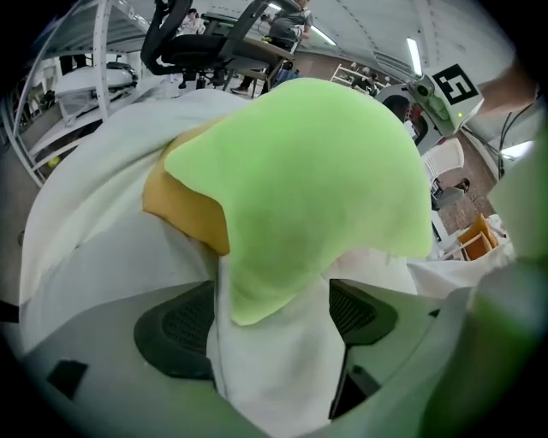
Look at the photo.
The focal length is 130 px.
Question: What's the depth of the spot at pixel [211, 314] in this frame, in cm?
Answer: Depth: 9.0 cm.

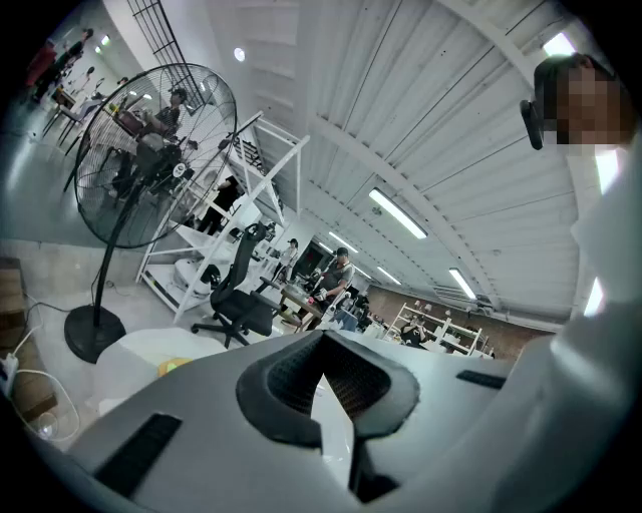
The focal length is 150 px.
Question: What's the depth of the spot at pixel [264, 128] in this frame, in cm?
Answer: Depth: 131.2 cm.

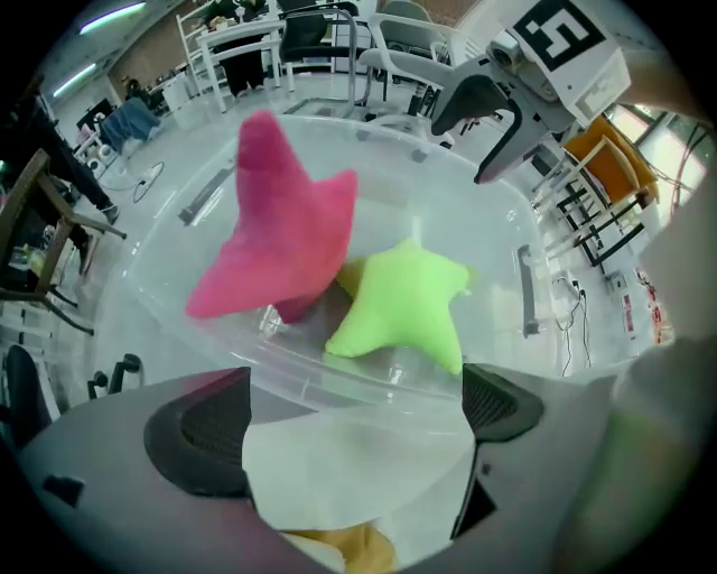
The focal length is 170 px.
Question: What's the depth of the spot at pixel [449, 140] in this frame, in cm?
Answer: Depth: 71.4 cm.

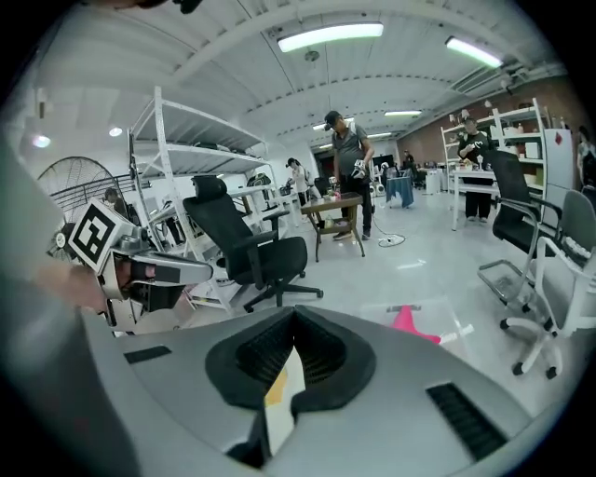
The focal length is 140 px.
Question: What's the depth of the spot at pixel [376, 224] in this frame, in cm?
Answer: Depth: 251.3 cm.

